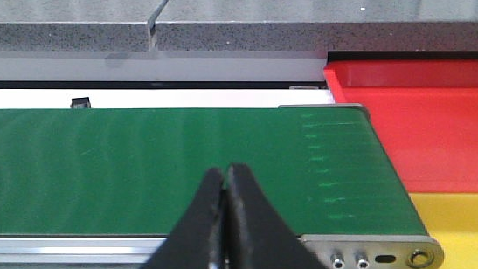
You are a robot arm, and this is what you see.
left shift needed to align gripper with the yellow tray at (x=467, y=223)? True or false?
False.
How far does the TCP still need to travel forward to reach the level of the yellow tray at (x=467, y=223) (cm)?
17.5
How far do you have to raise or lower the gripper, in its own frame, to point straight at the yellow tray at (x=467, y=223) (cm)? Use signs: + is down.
14.5
